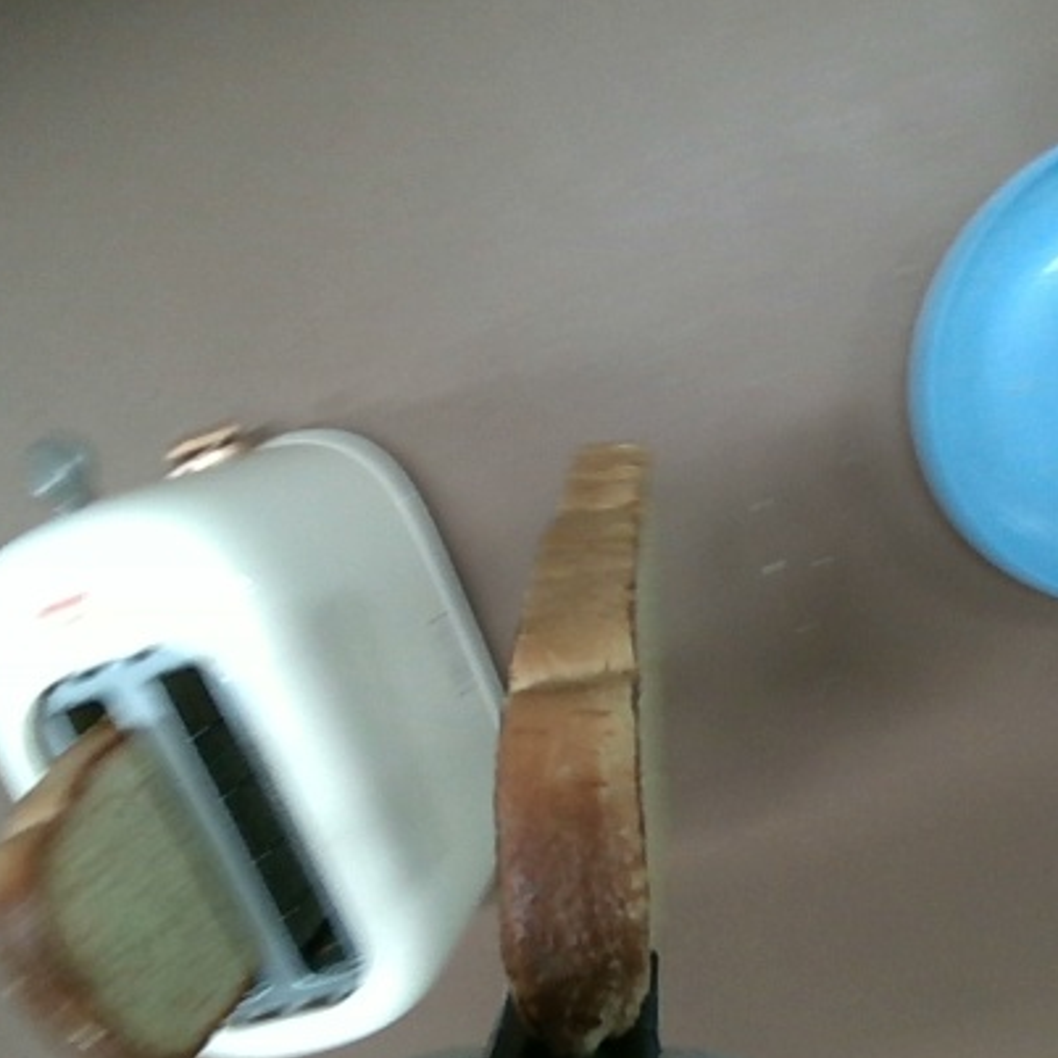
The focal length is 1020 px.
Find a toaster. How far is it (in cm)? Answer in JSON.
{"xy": [261, 609], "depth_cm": 34.2}
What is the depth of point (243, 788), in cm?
37.6
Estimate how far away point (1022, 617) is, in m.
0.471
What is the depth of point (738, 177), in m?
0.429
